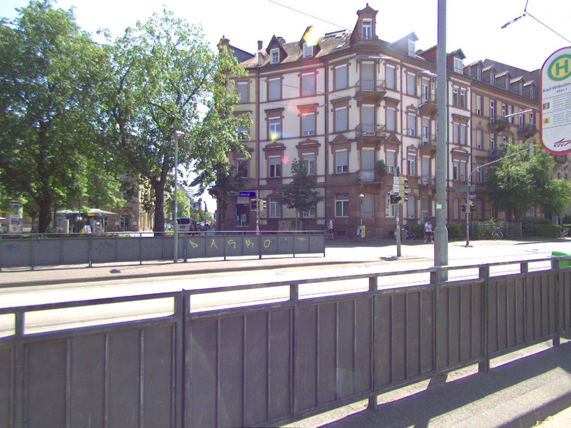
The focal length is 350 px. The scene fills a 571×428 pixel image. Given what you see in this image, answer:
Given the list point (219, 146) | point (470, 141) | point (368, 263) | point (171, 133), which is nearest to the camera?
point (171, 133)

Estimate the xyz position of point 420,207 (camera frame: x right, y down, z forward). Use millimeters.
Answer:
(12944, -577, 34471)

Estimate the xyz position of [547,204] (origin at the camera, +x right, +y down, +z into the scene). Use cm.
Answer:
(2431, -84, 3402)

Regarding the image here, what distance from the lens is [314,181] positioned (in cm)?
3247

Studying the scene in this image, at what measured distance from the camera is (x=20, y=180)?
725 inches

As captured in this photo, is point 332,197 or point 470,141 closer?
point 332,197

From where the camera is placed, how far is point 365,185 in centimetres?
3053

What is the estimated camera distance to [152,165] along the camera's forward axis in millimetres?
22705

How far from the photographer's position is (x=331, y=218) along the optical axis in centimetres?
3159

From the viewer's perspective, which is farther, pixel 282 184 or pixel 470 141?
pixel 470 141

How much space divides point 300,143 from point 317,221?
7.11 meters

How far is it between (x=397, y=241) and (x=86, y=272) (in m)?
12.1

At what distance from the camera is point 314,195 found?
3246cm

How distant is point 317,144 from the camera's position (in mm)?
32489

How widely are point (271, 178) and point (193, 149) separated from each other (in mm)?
14854

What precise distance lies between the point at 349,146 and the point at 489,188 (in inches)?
800

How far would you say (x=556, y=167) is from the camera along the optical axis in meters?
49.3

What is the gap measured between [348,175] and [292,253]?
60.6ft

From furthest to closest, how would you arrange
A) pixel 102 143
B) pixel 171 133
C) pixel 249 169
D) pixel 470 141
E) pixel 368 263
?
pixel 470 141 > pixel 249 169 > pixel 102 143 > pixel 368 263 > pixel 171 133

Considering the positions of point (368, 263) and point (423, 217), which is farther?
point (423, 217)

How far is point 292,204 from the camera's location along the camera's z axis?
109 feet

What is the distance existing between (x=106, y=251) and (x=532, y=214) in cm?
4783

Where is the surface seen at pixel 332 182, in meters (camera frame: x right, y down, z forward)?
(4.14, -2.70, 31.48)
